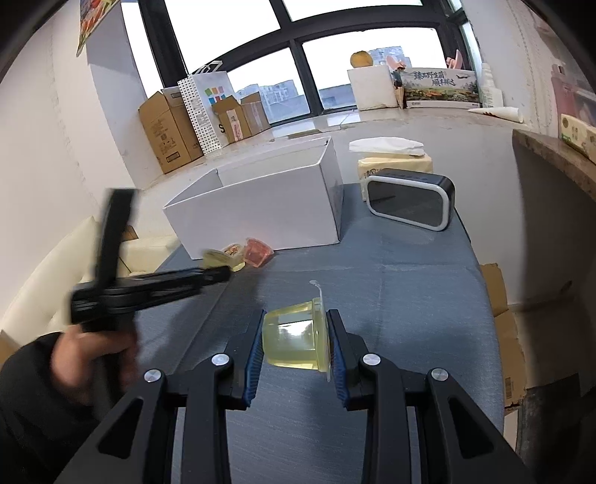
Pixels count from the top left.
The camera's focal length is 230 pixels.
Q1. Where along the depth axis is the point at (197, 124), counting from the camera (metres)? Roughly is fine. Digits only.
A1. 0.82

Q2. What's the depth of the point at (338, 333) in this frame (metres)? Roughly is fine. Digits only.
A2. 0.10

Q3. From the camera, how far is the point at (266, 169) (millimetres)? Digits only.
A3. 474

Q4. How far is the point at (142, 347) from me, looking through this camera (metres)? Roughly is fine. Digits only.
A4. 0.26

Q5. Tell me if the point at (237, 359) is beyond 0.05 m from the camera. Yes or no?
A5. Yes

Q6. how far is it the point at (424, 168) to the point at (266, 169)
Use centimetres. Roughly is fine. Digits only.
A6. 32

